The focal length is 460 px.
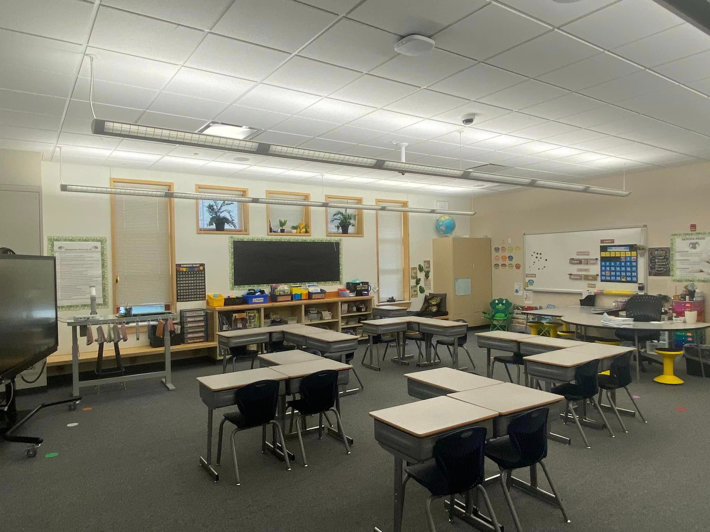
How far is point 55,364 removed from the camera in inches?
249

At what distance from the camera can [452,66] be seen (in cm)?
362

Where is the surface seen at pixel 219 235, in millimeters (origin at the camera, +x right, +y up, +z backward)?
(-2392, 537, -8195)

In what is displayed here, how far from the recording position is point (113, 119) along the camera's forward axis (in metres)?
4.82

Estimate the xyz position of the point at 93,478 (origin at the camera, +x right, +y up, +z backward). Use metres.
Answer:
(-2.09, -1.70, -3.69)

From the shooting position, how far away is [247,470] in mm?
3785

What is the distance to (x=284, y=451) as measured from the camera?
12.4 feet

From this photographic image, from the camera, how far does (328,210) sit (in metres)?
9.50

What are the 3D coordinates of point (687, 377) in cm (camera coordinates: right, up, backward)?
(460, -155, -640)

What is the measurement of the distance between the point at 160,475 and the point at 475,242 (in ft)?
28.7

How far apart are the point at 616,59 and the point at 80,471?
5385mm

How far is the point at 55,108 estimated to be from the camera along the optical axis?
442 centimetres

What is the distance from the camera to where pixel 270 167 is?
7312mm

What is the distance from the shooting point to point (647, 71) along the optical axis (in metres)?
3.78

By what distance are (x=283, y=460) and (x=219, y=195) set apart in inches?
180

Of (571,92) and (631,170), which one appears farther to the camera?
(631,170)

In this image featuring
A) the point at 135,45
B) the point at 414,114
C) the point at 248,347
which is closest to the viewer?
the point at 135,45

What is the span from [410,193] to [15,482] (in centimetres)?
856

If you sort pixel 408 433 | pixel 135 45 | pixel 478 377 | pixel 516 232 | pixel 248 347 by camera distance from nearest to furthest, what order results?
pixel 408 433 < pixel 135 45 < pixel 478 377 < pixel 248 347 < pixel 516 232

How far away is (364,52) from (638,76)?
2.35m

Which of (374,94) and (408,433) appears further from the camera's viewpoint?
(374,94)

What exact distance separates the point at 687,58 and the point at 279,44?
3099mm

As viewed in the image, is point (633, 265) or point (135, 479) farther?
point (633, 265)
